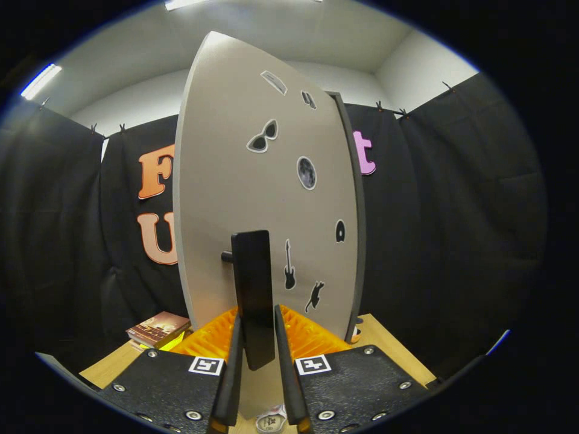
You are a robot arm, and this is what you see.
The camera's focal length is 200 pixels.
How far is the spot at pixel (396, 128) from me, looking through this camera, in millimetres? 976 millimetres
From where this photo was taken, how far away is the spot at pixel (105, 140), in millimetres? 746 millimetres
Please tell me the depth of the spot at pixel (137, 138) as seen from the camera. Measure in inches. 30.9 inches
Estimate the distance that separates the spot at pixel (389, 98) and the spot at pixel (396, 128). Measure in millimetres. 357 millimetres
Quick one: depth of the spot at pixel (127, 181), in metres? 0.756 metres
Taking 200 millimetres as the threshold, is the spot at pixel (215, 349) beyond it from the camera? no
